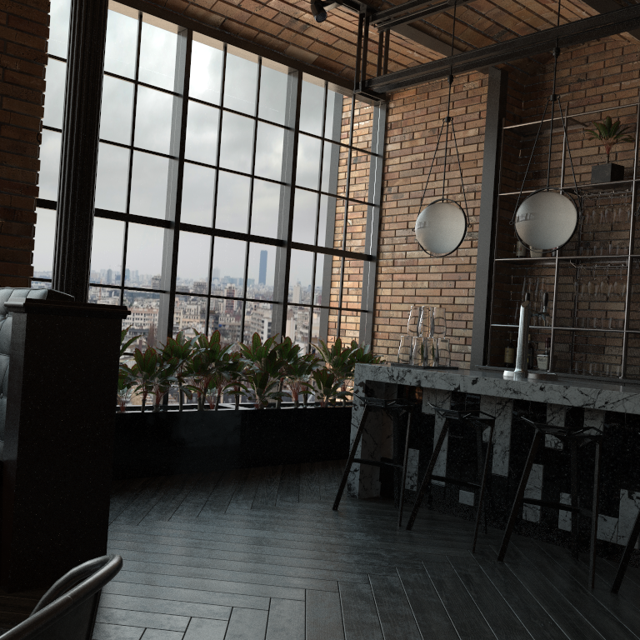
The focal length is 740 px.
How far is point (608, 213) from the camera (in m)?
5.904
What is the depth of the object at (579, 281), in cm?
592.7
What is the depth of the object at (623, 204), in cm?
568.9
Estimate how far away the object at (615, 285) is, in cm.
586.9
